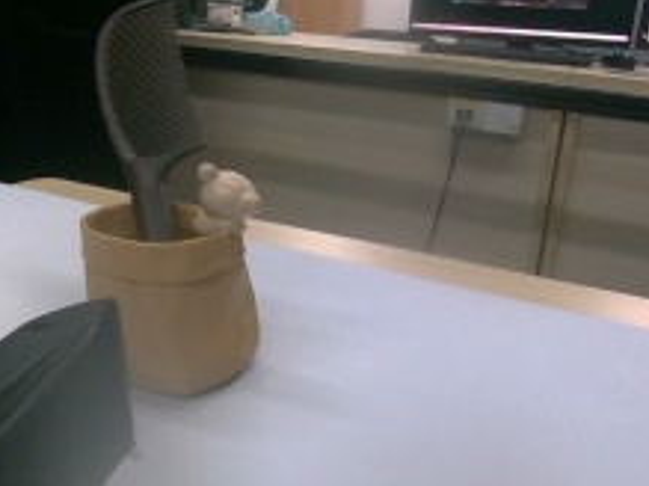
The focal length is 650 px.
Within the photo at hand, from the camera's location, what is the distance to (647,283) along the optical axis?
1.43 m

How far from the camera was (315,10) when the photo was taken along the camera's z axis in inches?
103.81

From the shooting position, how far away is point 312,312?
1.322 ft

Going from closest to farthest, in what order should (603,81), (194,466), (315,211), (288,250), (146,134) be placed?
(194,466), (146,134), (288,250), (603,81), (315,211)

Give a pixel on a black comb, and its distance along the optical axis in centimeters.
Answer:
[149, 111], 35.8 centimeters

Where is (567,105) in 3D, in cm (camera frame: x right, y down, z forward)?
(51.1, -28.9, 132.4)

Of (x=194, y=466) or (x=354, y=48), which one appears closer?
(x=194, y=466)

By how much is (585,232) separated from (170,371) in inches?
53.22

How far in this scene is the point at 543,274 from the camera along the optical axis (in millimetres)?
1538

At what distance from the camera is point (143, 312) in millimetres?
300

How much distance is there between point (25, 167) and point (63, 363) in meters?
1.51

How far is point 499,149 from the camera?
1.49m

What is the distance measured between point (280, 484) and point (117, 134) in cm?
20.1

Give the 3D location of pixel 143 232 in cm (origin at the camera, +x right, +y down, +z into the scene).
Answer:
(-8.9, -0.5, 33.2)

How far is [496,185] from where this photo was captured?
152.1 cm

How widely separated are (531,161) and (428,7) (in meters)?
0.63

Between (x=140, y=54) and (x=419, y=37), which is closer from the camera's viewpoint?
(x=140, y=54)

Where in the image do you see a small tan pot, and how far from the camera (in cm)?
(170,300), 29.7 cm

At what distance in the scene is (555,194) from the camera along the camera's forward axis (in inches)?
57.86
